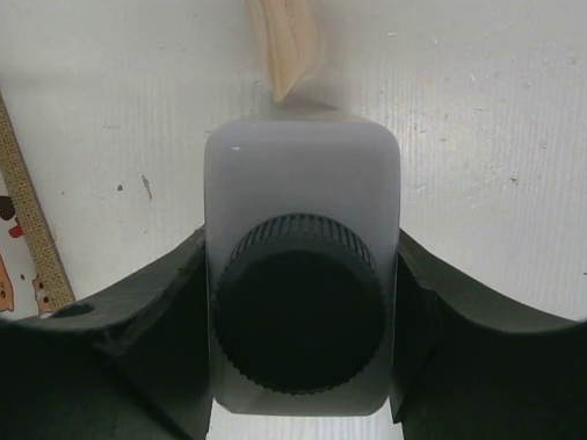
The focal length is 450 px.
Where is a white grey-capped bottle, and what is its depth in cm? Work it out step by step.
Location: (303, 182)
Opposite edges: (208, 262), (395, 262)
Apparent span = 395 - 208 = 187 px
Real span ≈ 4.5 cm
Depth = focal length × real span / apparent span = 450 × 4.5 / 187 = 10.8 cm
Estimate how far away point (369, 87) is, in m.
0.254
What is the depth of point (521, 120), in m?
0.255
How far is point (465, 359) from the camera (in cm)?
6.6
